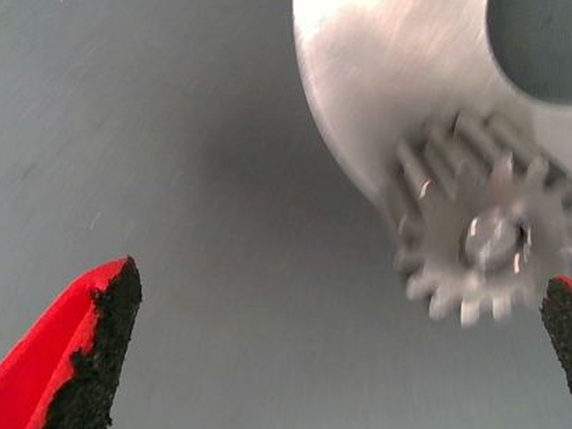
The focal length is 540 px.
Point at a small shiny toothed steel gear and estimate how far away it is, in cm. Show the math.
Position in the image: (482, 208)
Endpoints: (407, 293), (536, 145)
Apparent size = sqrt((536 - 407)**2 + (293 - 145)**2) = 196 px
Real size ~ 4.5 cm
Depth = focal length * real size / apparent size = 540 * 4.5 / 196 = 12.4 cm
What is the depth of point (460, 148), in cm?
12.3
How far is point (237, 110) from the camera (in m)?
0.131
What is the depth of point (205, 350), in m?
0.165
